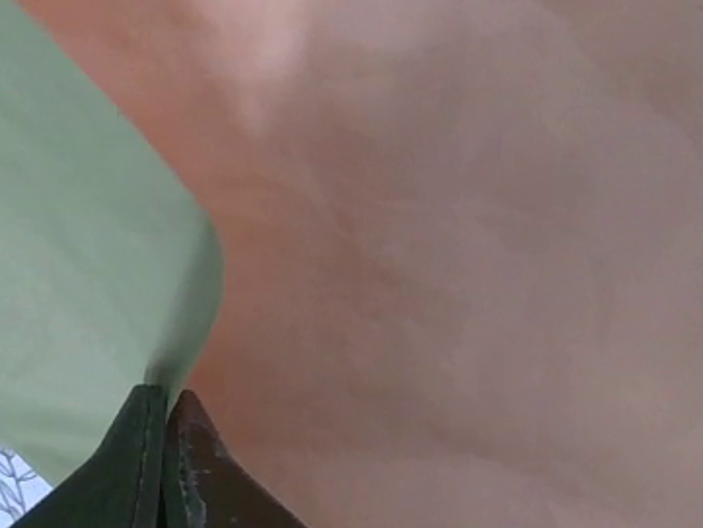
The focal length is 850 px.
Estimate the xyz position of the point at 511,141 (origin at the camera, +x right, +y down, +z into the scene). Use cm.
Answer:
(2.5, -2.0, 14.5)

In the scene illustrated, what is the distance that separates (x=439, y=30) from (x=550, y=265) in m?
0.042

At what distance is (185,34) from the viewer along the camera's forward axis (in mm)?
147

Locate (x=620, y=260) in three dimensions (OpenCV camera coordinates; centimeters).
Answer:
(4.2, 0.0, 14.6)

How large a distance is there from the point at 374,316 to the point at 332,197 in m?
0.022

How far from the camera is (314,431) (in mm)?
160

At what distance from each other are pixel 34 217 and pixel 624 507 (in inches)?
4.69

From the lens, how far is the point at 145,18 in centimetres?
14.7

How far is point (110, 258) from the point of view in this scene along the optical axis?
0.157m

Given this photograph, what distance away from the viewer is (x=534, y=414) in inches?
6.04

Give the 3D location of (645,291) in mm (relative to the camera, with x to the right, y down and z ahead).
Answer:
(46, 5, 147)

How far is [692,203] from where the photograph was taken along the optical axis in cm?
14.3

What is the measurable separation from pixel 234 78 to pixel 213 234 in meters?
0.028

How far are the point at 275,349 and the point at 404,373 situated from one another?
0.024 metres

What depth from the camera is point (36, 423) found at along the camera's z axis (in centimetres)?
16.8

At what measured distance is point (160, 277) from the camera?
6.16 inches

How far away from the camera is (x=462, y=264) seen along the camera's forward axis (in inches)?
5.90

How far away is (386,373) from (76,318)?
0.061 meters
